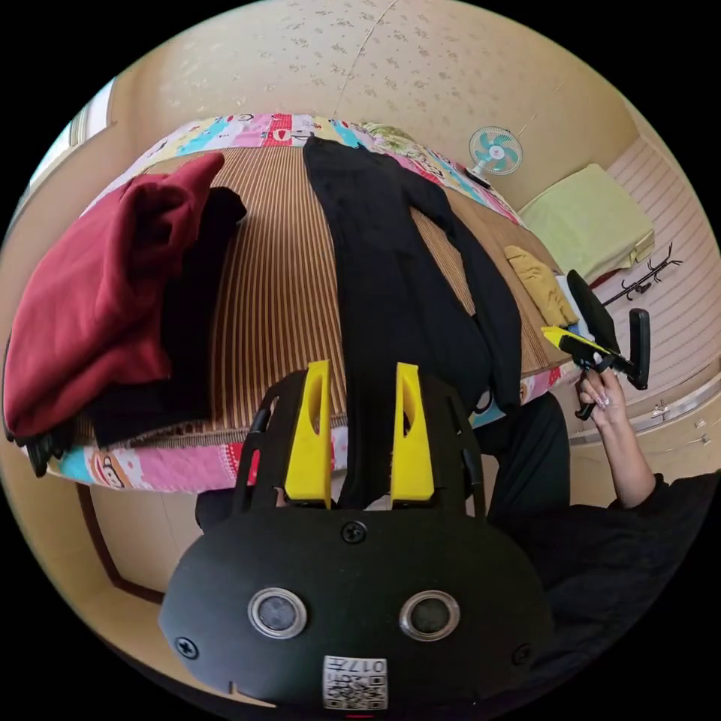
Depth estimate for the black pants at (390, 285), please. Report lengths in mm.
Roughly 285 millimeters.
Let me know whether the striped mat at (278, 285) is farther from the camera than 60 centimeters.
No.
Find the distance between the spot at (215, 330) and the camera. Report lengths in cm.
Roughly 19.7 centimeters.
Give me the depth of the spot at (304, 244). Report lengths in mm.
Roughly 273 millimeters.
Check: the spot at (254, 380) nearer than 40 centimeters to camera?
Yes.
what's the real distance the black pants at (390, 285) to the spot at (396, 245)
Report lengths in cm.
Roughly 10.0 centimeters.
